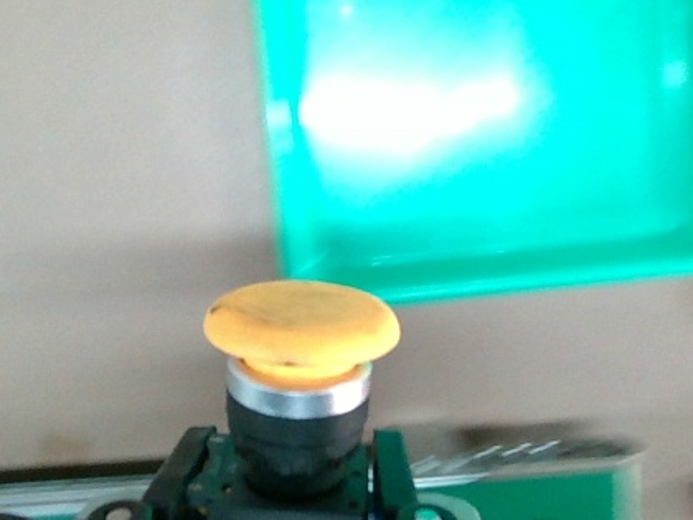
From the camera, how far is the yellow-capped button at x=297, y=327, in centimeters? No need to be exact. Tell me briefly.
13cm or so.
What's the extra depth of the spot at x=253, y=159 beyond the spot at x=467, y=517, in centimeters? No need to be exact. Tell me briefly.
About 13cm further away.
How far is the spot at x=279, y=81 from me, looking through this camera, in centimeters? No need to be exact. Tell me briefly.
33cm, roughly.
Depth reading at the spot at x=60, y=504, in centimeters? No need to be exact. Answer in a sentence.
That's 31cm.
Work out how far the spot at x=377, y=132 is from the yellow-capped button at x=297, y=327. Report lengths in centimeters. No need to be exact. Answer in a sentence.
It comes to 24cm.
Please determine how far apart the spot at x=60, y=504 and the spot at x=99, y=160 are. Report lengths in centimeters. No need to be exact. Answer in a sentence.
They're about 18cm apart.
